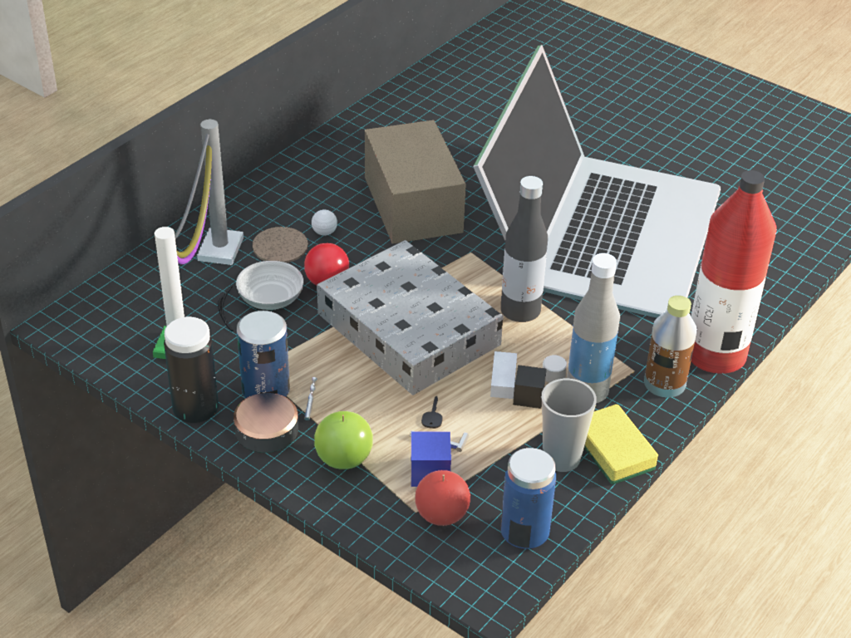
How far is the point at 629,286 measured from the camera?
2.174 meters

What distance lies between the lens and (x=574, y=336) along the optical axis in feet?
6.372

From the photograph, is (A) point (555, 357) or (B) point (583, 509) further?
(A) point (555, 357)

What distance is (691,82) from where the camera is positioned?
2.621m

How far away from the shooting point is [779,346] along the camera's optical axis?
3.072m

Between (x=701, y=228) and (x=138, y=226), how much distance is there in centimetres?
87.7

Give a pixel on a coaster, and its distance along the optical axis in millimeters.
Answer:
(280, 244), 2243 millimeters

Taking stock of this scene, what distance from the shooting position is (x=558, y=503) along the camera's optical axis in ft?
6.126

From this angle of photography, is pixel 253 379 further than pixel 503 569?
Yes

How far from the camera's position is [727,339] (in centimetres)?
201.0

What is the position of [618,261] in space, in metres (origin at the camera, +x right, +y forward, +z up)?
(0.296, 2.218, 0.088)

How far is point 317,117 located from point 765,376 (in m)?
1.133

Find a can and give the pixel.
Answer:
[263, 354]

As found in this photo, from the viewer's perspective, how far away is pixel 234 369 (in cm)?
203.9

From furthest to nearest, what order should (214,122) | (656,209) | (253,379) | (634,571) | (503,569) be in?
(634,571) > (656,209) > (214,122) > (253,379) > (503,569)

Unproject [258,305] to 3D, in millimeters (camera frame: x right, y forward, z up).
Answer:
(-242, 2103, 20)

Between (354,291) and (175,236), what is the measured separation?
0.269 meters

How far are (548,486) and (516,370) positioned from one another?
33.2 cm

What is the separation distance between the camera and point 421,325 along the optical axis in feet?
6.650
